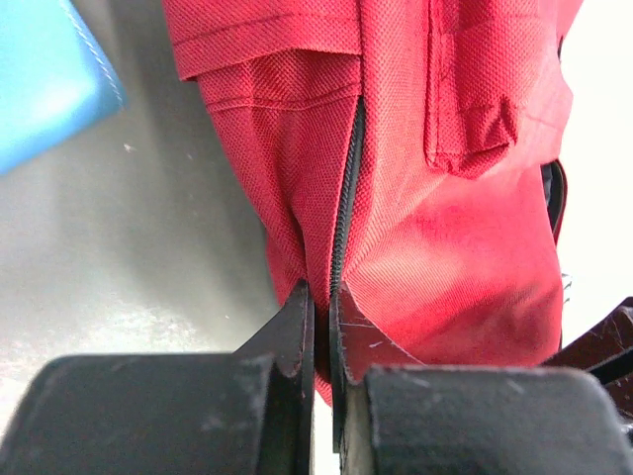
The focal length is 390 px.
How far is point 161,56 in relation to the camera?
0.170 metres

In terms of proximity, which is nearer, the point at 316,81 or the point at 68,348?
the point at 316,81

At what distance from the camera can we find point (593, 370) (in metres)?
0.194

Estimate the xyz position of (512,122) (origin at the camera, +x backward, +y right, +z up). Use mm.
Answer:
(-145, 73, 44)

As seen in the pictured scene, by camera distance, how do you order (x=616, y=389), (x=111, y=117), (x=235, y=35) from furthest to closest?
(x=616, y=389), (x=111, y=117), (x=235, y=35)

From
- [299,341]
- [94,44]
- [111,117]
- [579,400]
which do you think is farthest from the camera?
[111,117]

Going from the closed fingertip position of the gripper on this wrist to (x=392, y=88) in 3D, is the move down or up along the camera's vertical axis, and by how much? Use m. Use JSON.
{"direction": "up", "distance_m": 0.067}

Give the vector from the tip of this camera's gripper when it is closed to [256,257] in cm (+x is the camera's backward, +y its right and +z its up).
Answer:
(-7.1, -3.8, 0.8)

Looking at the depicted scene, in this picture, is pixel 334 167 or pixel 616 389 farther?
pixel 616 389

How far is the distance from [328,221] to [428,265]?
10.0cm

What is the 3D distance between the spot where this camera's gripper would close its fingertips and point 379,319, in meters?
0.055

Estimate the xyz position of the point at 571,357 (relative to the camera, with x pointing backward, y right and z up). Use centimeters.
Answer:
(-20.5, 13.4, -6.4)

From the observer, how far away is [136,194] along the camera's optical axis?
0.171 meters

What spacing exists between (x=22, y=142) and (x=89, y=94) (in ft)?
0.089

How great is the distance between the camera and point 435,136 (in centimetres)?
15.7

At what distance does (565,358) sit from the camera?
20.8cm

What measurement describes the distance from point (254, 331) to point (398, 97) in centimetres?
15.6

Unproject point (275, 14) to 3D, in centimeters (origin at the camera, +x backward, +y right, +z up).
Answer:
(-10.8, -1.3, 6.3)

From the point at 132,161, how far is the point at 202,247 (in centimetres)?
5.3

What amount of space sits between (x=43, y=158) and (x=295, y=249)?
0.103m

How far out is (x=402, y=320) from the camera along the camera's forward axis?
20.1 cm

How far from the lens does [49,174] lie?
148 millimetres

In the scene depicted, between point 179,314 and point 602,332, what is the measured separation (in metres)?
0.216

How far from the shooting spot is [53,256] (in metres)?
0.152

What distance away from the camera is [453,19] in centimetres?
14.2

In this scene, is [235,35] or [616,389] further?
[616,389]

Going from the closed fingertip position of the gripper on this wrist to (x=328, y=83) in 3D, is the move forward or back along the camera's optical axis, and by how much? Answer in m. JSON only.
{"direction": "back", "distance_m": 0.029}
